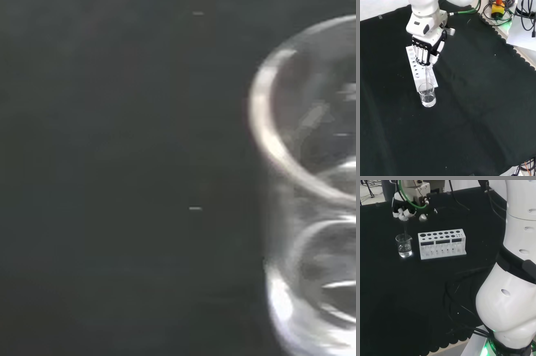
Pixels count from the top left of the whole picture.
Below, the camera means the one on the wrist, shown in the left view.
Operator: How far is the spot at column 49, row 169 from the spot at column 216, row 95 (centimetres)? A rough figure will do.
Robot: 7
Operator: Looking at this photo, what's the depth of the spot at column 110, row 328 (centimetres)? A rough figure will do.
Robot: 33
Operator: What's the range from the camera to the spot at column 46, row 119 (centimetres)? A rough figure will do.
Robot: 39
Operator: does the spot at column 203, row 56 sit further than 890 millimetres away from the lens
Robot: no
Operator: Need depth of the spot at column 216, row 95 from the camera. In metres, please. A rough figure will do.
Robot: 0.39
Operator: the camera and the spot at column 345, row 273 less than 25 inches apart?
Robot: yes
